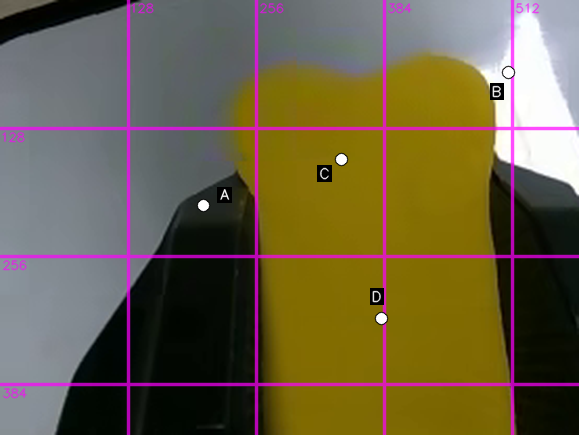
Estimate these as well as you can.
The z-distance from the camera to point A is 3.5 inches.
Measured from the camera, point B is 4.4 inches away.
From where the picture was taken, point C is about 3.6 inches away.
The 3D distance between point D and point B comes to 1.8 inches.
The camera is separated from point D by 3.4 inches.
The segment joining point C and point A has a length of 0.6 inches.
